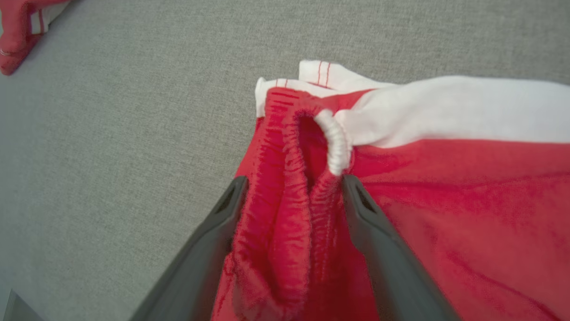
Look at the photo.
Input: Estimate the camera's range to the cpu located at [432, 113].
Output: Not in this picture
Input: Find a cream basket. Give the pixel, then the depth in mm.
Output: No cream basket in this image
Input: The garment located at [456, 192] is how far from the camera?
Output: About 113 mm
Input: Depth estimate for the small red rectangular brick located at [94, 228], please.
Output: Can't see any small red rectangular brick
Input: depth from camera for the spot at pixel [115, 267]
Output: About 167 mm
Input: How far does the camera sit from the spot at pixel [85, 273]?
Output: About 178 mm
